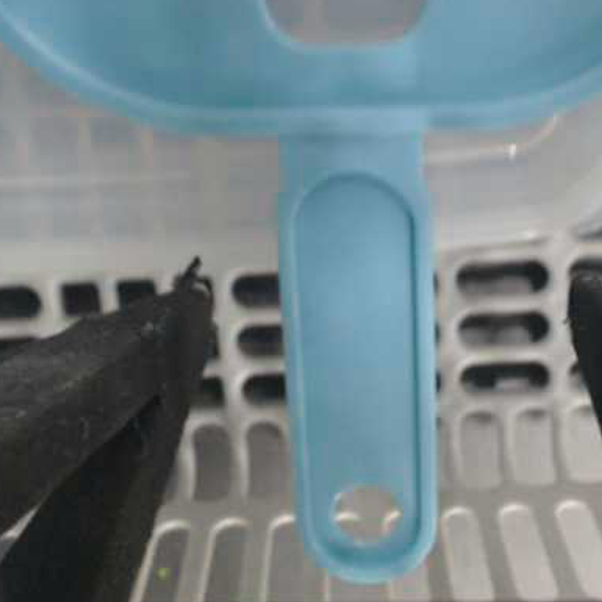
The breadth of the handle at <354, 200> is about 25 mm.
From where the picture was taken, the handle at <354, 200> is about 161 mm away.
